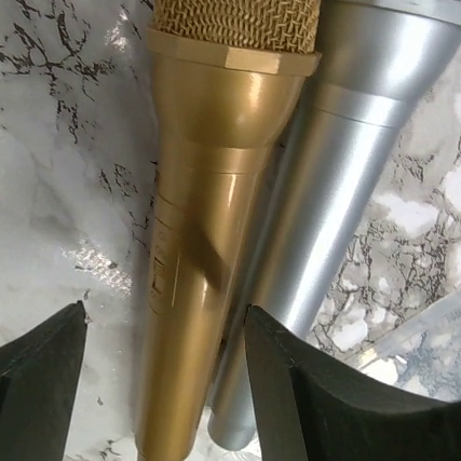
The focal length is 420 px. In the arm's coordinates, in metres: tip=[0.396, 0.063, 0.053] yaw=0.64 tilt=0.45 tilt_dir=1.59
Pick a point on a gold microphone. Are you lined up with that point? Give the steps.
Gold microphone: pixel (201, 266)
Spot straight below the gripper: (160, 302)
Error right in the picture ~ 0.012 m
Error up in the picture ~ 0.018 m
Picture right, in the arm's axes = (cos(yaw), sin(yaw)) = (cos(0.64), sin(0.64)) = (0.802, 0.597)
Picture up, in the arm's axes = (-sin(yaw), cos(yaw)) = (-0.597, 0.802)
Move = error right * picture right + error up * picture up = 0.012 * (0.802, 0.597) + 0.018 * (-0.597, 0.802) = (-0.001, 0.022) m
Target = tip + move = (0.396, 0.063) + (-0.001, 0.022) = (0.395, 0.085) m
Distance to move = sqrt((-0.001)**2 + 0.022**2) = 0.022 m
Lined up (within 0.02 m)? 0.022 >= 0.02, so no
